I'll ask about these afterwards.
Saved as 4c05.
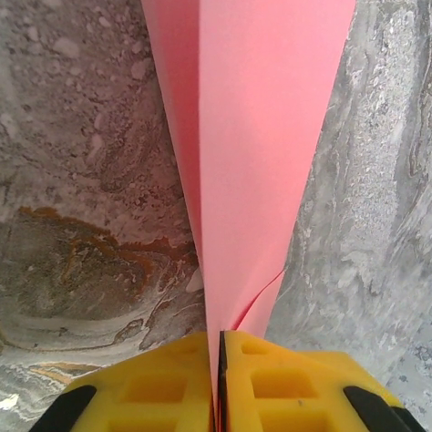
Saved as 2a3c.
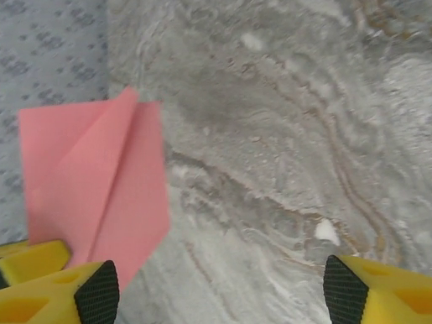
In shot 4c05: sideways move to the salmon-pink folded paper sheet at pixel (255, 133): right: 11 mm
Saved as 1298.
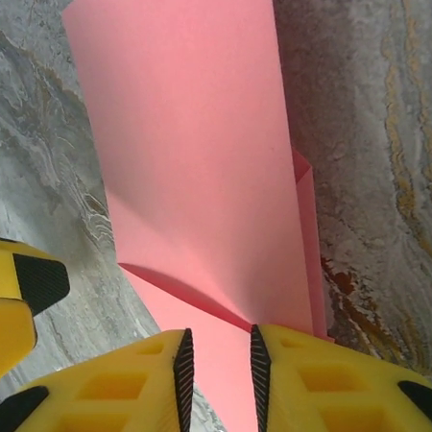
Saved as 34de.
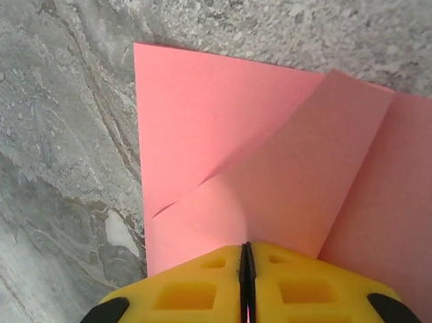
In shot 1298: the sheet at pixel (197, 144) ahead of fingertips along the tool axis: 33 mm
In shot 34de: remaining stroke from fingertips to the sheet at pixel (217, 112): 12 mm
